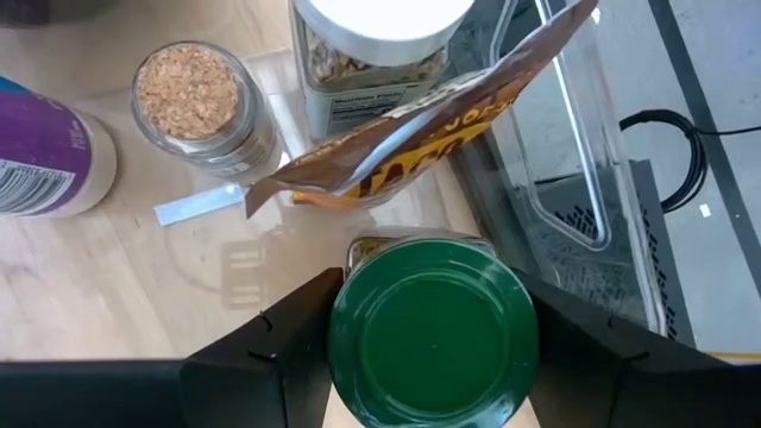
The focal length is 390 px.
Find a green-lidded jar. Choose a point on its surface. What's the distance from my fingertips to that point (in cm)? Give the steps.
Where the fingertips would meet: at (419, 280), depth ≈ 10.9 cm
Green-lidded jar: at (431, 335), depth ≈ 7.3 cm
Ahead = object depth - fingertip depth = 7.3 - 10.9 = -3.6 cm
Right of the fingertips ≈ -0.1 cm
Down from the fingertips ≈ 0.5 cm
Straight-line distance = √(ahead² + right² + down²) = √((-3.6)² + (-0.1)² + 0.5²) = 3.6 cm
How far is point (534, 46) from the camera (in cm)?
7.0
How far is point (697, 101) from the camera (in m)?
1.20
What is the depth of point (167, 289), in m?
0.17
